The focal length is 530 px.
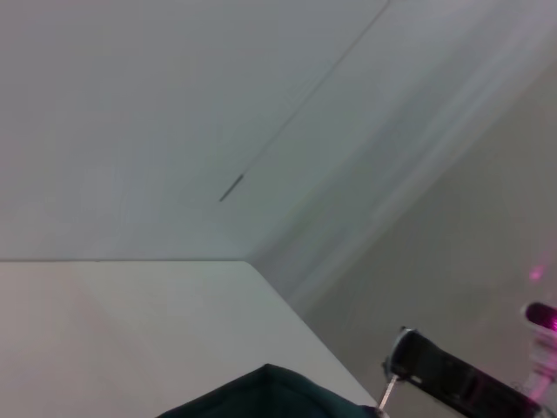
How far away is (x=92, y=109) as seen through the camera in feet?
1.252

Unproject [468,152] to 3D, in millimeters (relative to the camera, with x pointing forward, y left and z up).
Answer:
(1610, -589, 177)

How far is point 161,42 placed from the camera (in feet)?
1.245

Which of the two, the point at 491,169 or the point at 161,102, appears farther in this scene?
the point at 491,169

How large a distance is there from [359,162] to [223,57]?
0.524 m

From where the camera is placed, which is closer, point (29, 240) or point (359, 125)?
point (29, 240)

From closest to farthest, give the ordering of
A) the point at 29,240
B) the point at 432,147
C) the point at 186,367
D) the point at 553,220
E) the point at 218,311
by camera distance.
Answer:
the point at 29,240 < the point at 186,367 < the point at 218,311 < the point at 432,147 < the point at 553,220

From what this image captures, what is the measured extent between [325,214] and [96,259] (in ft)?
1.809

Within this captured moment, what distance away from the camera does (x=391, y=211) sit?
1468 millimetres

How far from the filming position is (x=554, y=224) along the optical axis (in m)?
1.573

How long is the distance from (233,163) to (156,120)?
0.533 ft

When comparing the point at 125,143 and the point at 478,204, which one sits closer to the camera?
the point at 125,143

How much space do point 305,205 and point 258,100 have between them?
383 millimetres

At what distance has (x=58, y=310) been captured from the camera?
45.3 centimetres

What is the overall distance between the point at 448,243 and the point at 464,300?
7.14 inches

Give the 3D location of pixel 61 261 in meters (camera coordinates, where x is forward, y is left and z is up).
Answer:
(0.505, 0.200, -0.048)

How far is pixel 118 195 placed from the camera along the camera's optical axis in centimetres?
48.6

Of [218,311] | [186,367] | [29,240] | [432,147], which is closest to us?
[29,240]

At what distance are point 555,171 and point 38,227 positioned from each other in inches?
59.70

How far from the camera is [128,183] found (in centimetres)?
48.2

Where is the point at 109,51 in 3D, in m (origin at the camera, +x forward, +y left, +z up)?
(0.354, 0.108, 0.106)

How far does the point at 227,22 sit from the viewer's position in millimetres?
412

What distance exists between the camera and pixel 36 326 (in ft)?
1.374
